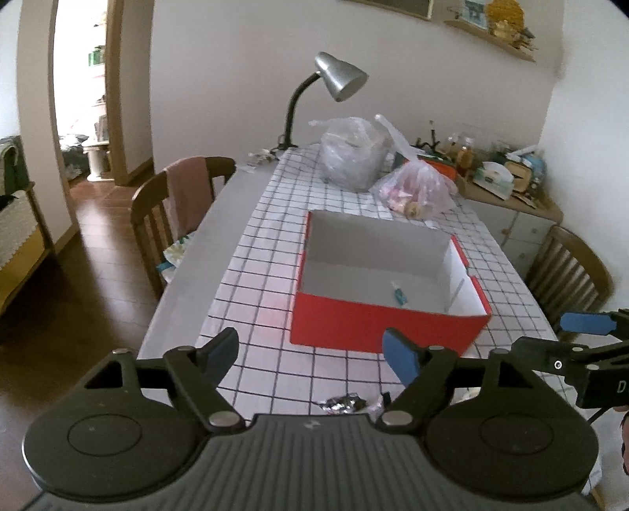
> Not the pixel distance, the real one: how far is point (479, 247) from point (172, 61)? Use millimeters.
The direct distance between point (479, 247) and point (172, 61) works out to 1286 mm.
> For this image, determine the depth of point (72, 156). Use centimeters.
The distance between the lens and point (72, 156) is 226.0 cm.
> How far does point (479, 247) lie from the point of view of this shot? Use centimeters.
In camera coordinates, point (479, 247) has a depth of 69.5 cm.
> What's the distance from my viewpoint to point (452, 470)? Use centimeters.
Measured from the camera, point (452, 470) is 4.0 cm away.
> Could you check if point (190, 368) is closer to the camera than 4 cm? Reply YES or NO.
NO
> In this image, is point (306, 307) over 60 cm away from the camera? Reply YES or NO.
NO
